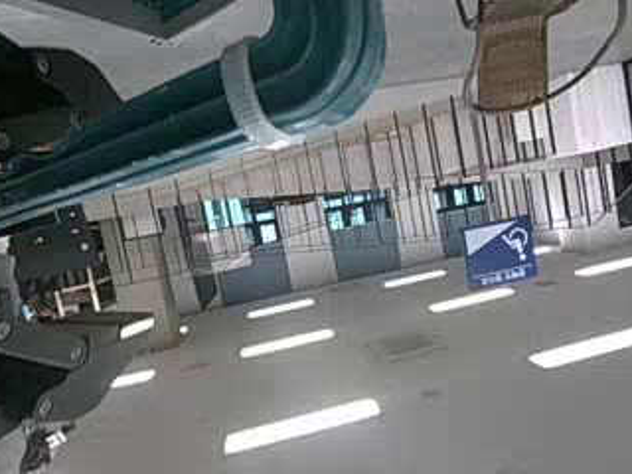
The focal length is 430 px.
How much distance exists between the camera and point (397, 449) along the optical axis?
289.2cm

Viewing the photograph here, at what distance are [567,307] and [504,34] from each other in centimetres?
391.2

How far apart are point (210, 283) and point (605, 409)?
6.838 metres

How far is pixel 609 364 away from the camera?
10.762 ft

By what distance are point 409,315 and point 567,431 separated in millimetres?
3027

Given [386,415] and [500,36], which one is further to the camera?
[386,415]

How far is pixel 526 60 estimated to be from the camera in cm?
174.4

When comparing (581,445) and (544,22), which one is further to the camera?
(581,445)

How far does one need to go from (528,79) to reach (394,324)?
4086mm

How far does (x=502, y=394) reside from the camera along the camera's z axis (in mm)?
3240

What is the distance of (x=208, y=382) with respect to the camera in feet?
16.453

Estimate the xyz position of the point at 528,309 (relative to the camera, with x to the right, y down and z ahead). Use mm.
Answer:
(2459, 838, 4845)

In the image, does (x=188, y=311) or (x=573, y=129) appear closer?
(x=573, y=129)

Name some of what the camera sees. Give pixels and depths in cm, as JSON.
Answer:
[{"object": "blue sign", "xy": [500, 253], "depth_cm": 372.0}]

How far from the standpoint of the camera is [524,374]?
11.305ft

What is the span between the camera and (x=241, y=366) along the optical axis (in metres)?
5.280

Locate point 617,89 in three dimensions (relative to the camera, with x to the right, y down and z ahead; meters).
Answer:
(3.217, -1.576, 4.436)

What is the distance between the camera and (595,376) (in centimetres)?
316.3
